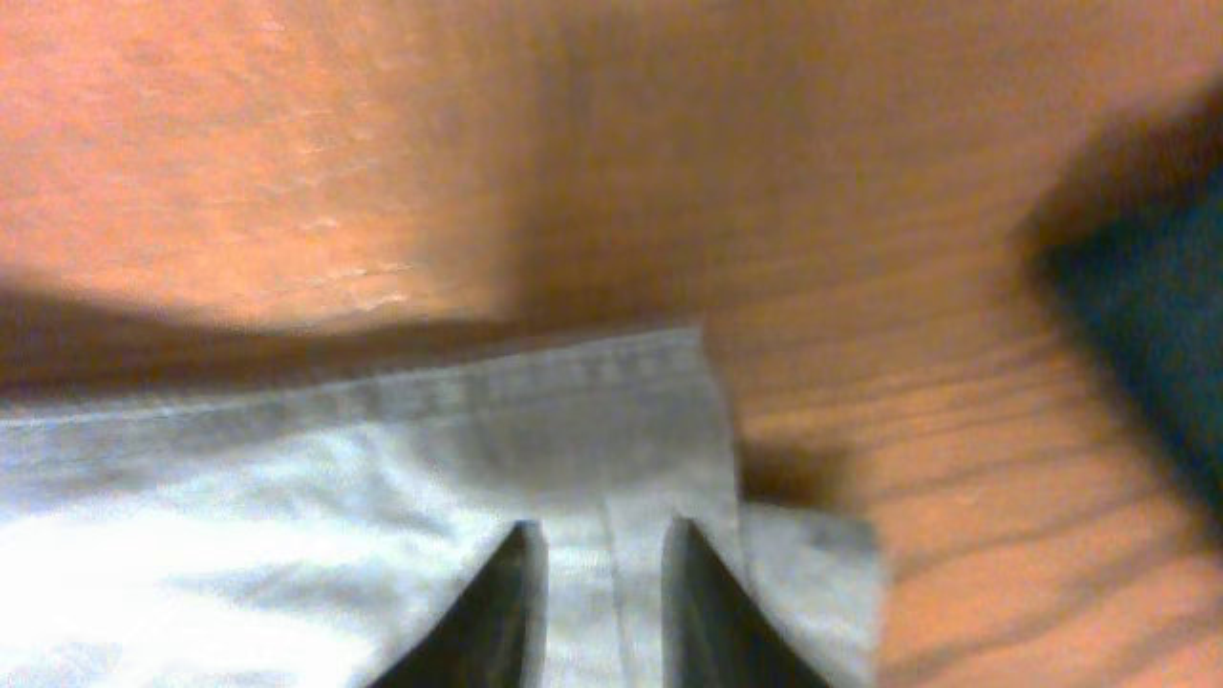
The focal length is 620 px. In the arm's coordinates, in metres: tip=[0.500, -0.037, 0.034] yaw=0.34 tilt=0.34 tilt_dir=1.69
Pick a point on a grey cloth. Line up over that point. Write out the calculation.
Grey cloth: at (253, 534)
Where the gripper would land: (592, 488)
Gap right in the image: about -0.072 m
Gap up in the image: about -0.009 m
Image right, in the arm's axes = (cos(yaw), sin(yaw)) = (cos(0.34), sin(0.34)) = (0.943, 0.333)
Image up, in the arm's axes = (-sin(yaw), cos(yaw)) = (-0.333, 0.943)
Move = gap right * image right + gap up * image up = -0.072 * (0.943, 0.333) + (-0.009) * (-0.333, 0.943) = (-0.065, -0.032) m
Target = tip + move = (0.500, -0.037) + (-0.065, -0.032) = (0.435, -0.069) m
Length of the move = sqrt((-0.065)^2 + (-0.032)^2) = 0.072 m
Lined up before moving (within 0.02 m)? 0.072 >= 0.02, so no
